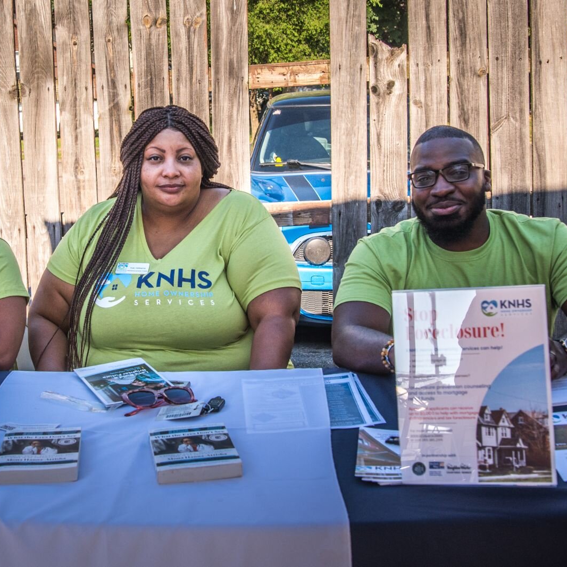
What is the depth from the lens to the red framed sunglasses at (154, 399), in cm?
193.4
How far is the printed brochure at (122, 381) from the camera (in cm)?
213.5
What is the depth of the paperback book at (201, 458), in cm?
150.0
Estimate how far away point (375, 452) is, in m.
1.521
